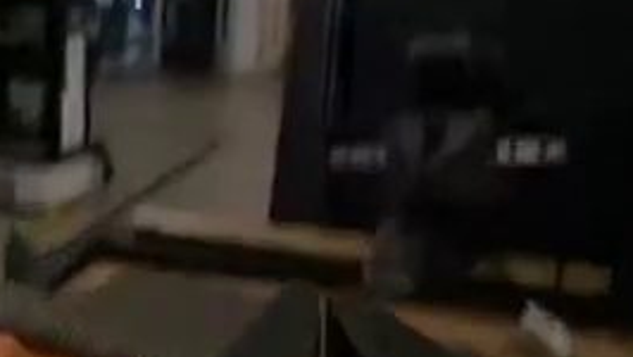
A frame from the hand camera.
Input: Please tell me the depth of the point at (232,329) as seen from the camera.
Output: 58.8 centimeters
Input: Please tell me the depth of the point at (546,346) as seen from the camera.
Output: 63.1 centimeters
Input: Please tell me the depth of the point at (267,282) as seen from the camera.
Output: 68.3 centimeters
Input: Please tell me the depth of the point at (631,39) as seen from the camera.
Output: 79.3 centimeters
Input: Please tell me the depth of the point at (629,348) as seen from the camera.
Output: 64.9 centimeters
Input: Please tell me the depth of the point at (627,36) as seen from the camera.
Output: 79.3 centimeters
